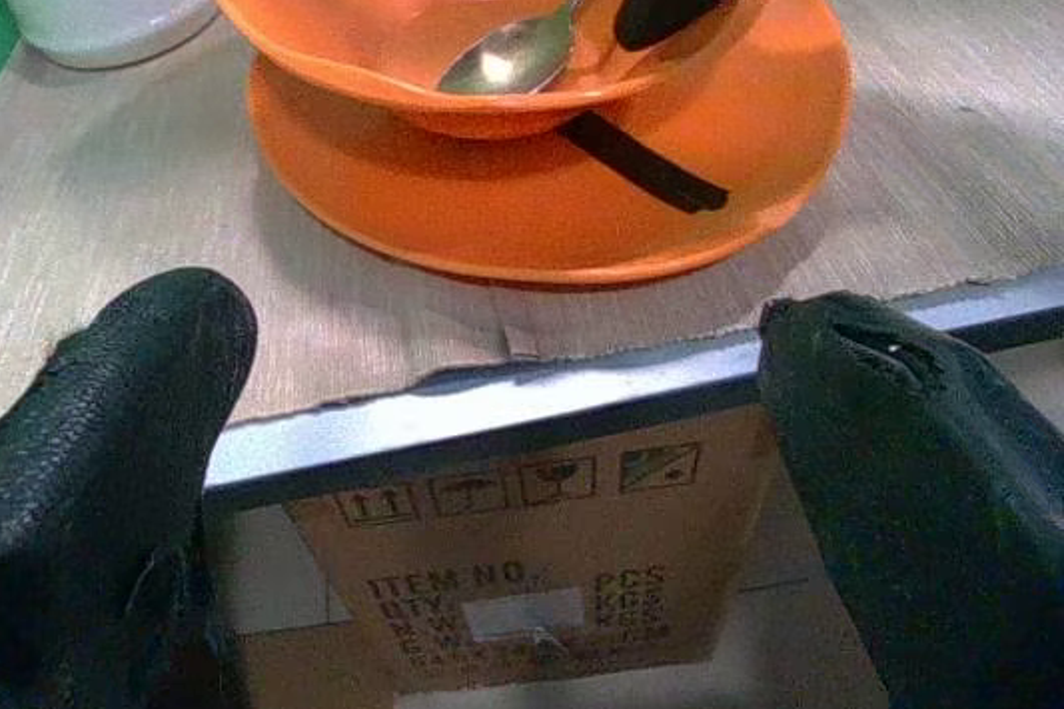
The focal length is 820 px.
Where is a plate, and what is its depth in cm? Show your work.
Position in the image: (751, 112)
Edge pixels: (293, 197), (849, 95)
Apparent size = √((849 - 293)² + (197 - 95)²) = 565 px
Real size ≈ 18.5 cm
Distance from the camera = focal length × real size / apparent size = 820 × 18.5 / 565 = 26.8 cm
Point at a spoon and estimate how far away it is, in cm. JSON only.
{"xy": [516, 58], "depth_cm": 28.9}
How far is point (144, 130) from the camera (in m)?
0.336
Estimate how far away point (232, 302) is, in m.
0.097
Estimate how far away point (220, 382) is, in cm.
9.1
